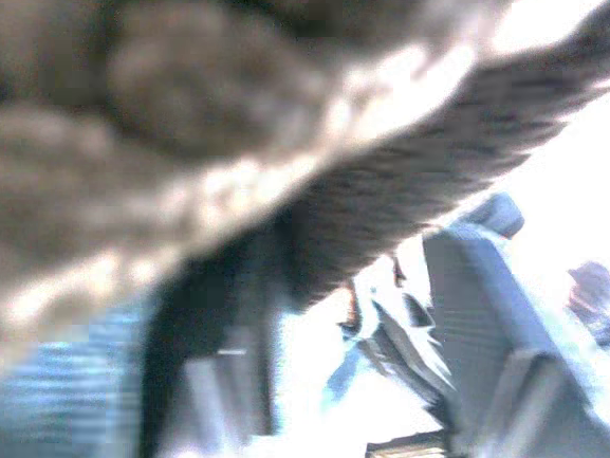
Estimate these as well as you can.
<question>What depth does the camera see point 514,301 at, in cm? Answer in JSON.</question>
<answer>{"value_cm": 6.6}</answer>
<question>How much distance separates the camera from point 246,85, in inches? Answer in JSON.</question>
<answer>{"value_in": 1.9}</answer>
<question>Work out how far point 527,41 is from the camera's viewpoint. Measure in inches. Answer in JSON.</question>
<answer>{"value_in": 2.2}</answer>
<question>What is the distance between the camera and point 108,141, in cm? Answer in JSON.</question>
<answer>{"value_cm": 4.7}</answer>
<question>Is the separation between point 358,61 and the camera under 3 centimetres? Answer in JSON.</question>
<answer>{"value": false}</answer>
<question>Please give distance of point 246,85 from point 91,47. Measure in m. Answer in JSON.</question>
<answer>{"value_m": 0.017}</answer>
